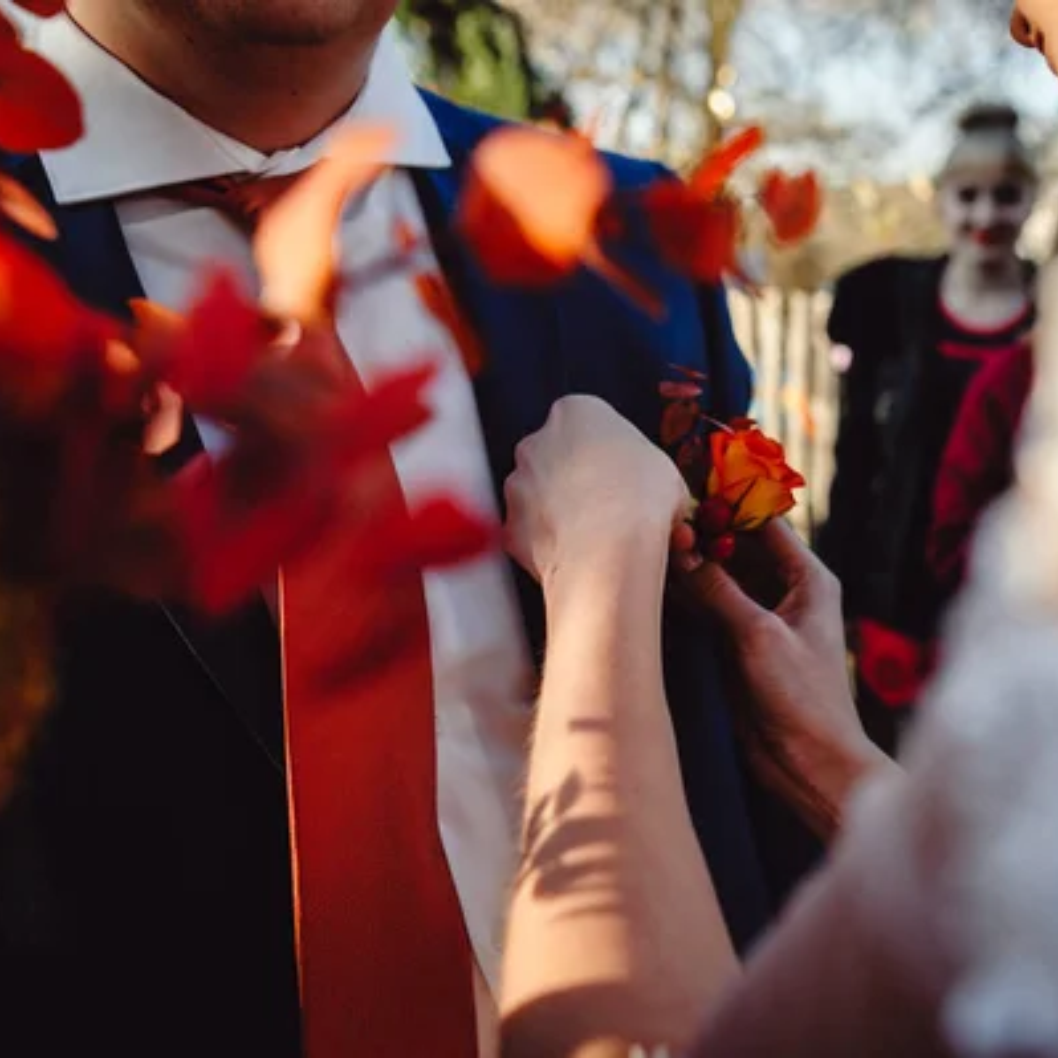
**Question:** Please estimate how far the shirt collar at x=181, y=139 lies from the spot at pixel x=51, y=361.
**Answer:** Around 39.5 centimeters.

**Question:** Give me the depth of the jacket lapel at x=200, y=635.
**Answer:** Around 79.3 centimeters.

**Question:** Judging by depth only, is the blurred woman in background at x=921, y=404 nearer to the viewer than the spot at pixel x=778, y=491? Answer yes or no.
**Answer:** No.

**Question:** How far is the spot at pixel x=502, y=619 away from the jacket lapel at x=200, y=635?
**Answer:** Around 15.9 centimeters.

**Question:** Depth of the white dress shirt from the viewer?
**Answer:** Around 91.6 centimeters.

